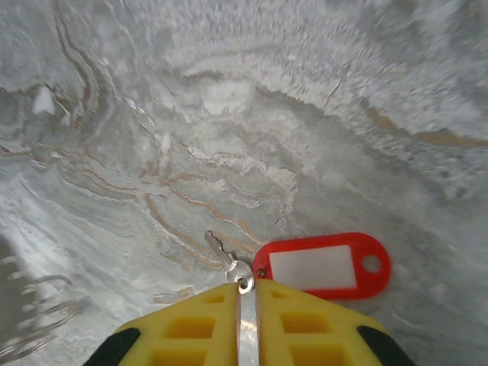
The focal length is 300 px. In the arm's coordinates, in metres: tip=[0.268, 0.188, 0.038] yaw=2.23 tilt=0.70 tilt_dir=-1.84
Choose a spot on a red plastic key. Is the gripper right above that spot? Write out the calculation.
Red plastic key: at (324, 267)
Spot straight below the gripper: (275, 280)
Error right in the picture: about 0.019 m
Error up in the picture: about 0.007 m
Picture right, in the arm's axes = (cos(yaw), sin(yaw)) = (cos(2.23), sin(2.23)) = (-0.612, 0.790)
Picture up, in the arm's axes = (-sin(yaw), cos(yaw)) = (-0.790, -0.612)
Move = error right * picture right + error up * picture up = 0.019 * (-0.612, 0.790) + 0.007 * (-0.790, -0.612) = (-0.017, 0.011) m
Goal = tip + move = (0.268, 0.188) + (-0.017, 0.011) = (0.251, 0.199) m
Distance to move = sqrt((-0.017)^2 + 0.011^2) = 0.02025 m
Lined up (within 0.02 m)? 0.02025 >= 0.02, so no
